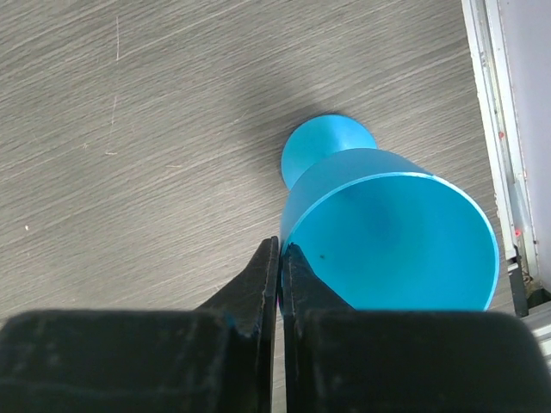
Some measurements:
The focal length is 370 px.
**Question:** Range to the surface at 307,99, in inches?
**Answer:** approx. 11.1 inches

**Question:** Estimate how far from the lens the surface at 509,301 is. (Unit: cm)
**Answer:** approx. 35.9 centimetres

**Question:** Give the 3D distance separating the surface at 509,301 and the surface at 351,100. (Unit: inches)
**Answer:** approx. 10.2 inches

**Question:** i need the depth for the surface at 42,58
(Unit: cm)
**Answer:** approx. 26.2 centimetres

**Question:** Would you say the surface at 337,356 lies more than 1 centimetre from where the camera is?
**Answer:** yes

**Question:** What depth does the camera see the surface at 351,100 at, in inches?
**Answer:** approx. 11.2 inches

